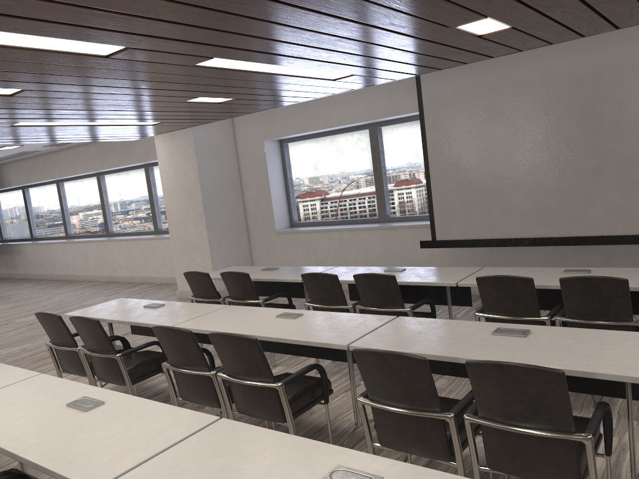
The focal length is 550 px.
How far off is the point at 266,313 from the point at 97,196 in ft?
31.5

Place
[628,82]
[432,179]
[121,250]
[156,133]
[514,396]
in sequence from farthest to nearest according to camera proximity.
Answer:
[121,250], [156,133], [432,179], [628,82], [514,396]

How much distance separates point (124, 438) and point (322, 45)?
231cm

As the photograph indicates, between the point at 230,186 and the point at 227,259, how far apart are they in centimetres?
117

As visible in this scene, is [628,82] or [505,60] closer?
[628,82]

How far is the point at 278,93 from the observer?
15.9ft

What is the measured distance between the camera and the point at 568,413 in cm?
207

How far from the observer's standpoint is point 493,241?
5.99m

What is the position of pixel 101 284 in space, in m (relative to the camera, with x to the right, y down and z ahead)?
(-4.59, 0.93, 11.65)

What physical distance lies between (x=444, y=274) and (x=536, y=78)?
7.76 feet

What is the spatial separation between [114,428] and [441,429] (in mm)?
1404

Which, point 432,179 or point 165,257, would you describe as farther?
point 165,257

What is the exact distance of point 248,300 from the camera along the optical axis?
5.17 meters

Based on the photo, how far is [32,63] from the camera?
2.84m

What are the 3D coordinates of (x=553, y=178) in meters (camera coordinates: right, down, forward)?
(2.34, -0.62, 5.52)

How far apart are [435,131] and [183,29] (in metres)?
4.12

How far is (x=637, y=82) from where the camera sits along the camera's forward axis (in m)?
4.97

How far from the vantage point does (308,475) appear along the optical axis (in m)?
1.77

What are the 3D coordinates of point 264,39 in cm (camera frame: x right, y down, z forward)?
(-29, -106, 292)

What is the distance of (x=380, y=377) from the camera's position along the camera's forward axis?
2.50 meters

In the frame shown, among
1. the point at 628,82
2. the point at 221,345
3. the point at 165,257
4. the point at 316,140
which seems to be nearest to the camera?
the point at 221,345

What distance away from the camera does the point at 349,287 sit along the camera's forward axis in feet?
18.1
